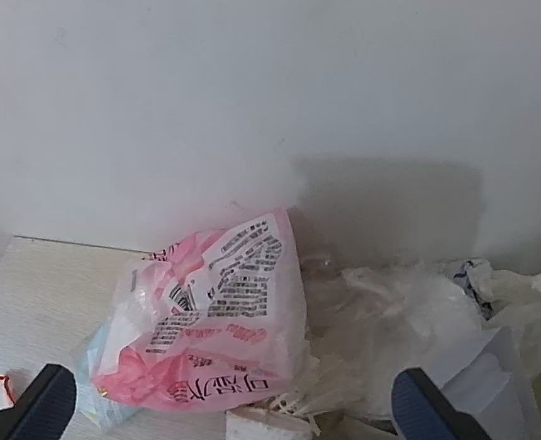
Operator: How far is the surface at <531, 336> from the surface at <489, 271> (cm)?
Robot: They're about 7.0 cm apart.
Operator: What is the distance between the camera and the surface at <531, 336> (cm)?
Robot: The surface at <531, 336> sits about 18.2 cm away.
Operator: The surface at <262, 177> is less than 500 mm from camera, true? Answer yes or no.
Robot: Yes.
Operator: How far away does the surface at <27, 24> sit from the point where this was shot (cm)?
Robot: It's 16.5 cm away.
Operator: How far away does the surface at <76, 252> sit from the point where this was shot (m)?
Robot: 0.327 m or so.
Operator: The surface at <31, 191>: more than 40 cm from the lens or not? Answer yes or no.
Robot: No.
